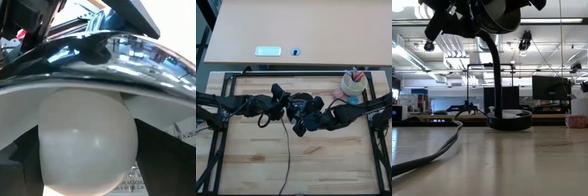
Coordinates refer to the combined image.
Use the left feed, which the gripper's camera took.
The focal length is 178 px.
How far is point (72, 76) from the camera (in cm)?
6.9
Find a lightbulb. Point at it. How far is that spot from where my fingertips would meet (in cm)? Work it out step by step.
Where the fingertips would meet: at (98, 128), depth ≈ 10.9 cm
Lightbulb: at (87, 138), depth ≈ 7.3 cm
Ahead = object depth - fingertip depth = 7.3 - 10.9 = -3.6 cm
Right of the fingertips ≈ -0.8 cm
Down from the fingertips ≈ -0.2 cm
Distance = sqrt(ahead^2 + right^2 + down^2) = sqrt((-3.6)^2 + (-0.8)^2 + (-0.2)^2) = 3.7 cm
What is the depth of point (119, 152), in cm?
7.6
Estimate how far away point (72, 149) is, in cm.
7.4
